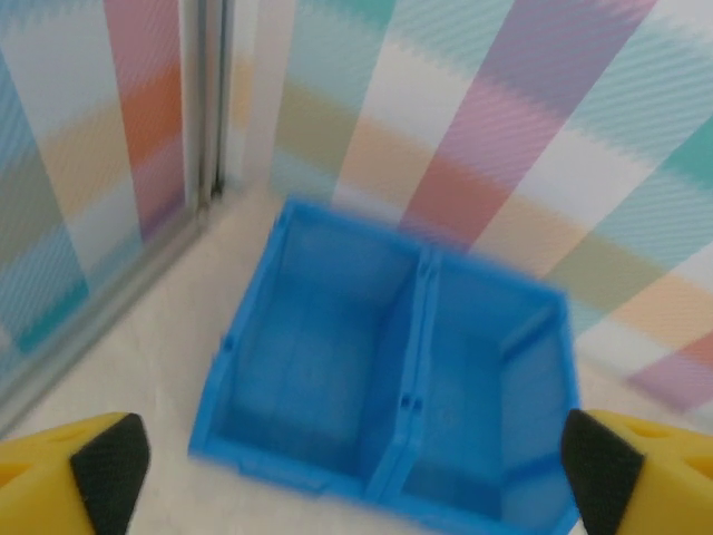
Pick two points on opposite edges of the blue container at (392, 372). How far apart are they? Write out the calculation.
Actual size ≈ 23.5 cm
Edge pixels: (376, 504), (448, 252)
Size in the image = √((448 - 376)² + (504 - 252)²) = 262 px
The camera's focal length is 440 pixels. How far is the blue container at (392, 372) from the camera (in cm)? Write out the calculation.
Depth = focal length · actual size / size in the image = 440 · 23.5 / 262 = 39.5 cm
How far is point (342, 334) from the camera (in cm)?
47.8
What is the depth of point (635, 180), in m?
0.388
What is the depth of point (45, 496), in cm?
6.4
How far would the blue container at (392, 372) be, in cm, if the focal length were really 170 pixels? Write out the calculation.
Depth = focal length · actual size / size in the image = 170 · 23.5 / 262 = 15.2 cm
